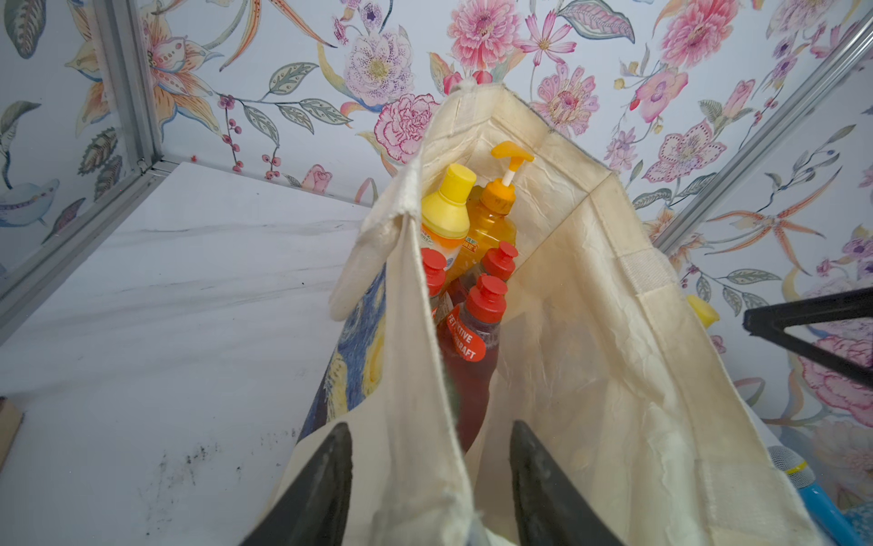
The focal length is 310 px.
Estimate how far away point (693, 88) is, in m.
0.629
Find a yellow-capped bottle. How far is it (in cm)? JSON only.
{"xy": [444, 205], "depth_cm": 28.1}
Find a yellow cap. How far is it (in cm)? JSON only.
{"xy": [459, 180], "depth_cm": 27.0}
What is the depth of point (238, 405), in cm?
30.1
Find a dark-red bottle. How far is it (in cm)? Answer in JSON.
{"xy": [468, 331], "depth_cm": 22.5}
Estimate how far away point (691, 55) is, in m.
0.590
